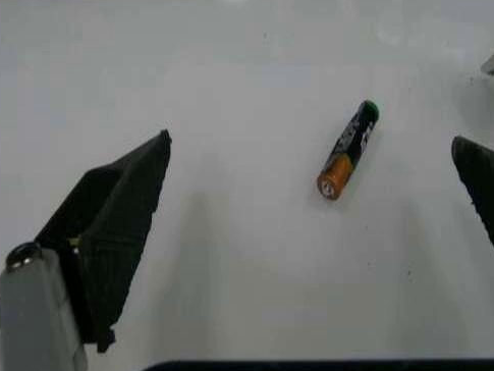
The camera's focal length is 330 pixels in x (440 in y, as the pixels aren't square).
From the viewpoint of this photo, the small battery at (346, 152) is 0.124 metres away.
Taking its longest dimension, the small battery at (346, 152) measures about 0.042 metres.
